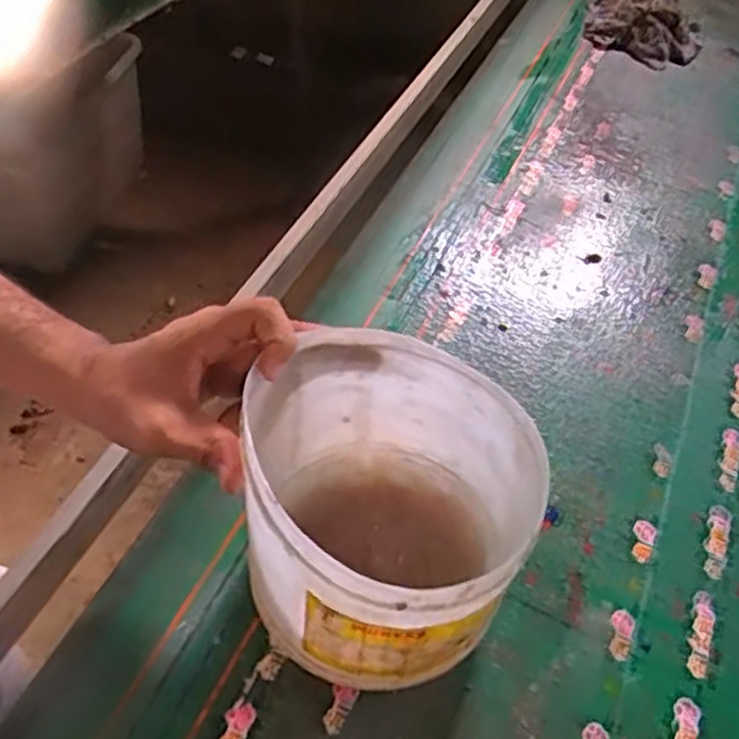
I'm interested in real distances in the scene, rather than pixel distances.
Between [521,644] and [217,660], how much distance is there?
7.71 inches

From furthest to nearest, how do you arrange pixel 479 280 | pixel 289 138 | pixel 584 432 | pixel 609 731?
pixel 289 138 > pixel 479 280 > pixel 584 432 > pixel 609 731

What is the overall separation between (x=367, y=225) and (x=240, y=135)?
1863 mm

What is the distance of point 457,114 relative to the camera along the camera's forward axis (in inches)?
33.93

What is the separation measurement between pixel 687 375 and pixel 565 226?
8.11 inches

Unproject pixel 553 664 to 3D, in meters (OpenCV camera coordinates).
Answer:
(0.121, 0.191, 0.502)

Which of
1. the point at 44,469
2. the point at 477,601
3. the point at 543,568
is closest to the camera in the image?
the point at 477,601

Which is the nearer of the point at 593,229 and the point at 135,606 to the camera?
the point at 135,606

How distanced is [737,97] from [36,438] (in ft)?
4.564

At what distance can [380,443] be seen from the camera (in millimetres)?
552

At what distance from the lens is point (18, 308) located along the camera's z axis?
0.452 meters

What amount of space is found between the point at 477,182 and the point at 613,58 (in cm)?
33.0

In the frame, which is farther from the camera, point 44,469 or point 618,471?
point 44,469

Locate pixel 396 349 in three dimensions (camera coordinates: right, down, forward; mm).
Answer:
(17, -13, 460)

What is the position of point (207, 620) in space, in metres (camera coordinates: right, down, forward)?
(-0.103, 0.160, 0.510)

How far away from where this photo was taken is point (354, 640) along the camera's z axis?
39.9 centimetres

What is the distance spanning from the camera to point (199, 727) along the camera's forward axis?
477 millimetres

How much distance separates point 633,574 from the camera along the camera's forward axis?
1.763 ft

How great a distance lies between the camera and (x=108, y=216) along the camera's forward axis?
6.556ft

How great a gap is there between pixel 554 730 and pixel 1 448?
4.553 ft

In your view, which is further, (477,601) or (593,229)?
(593,229)

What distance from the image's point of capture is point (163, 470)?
1.550m

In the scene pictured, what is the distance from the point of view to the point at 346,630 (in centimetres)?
39.3
